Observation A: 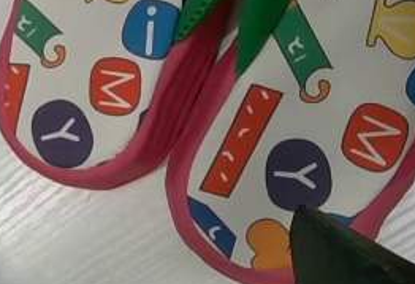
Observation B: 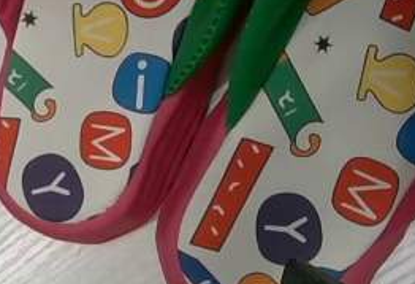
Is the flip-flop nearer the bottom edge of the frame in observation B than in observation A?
yes
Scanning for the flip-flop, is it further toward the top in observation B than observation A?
no
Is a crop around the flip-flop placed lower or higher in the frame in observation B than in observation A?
lower
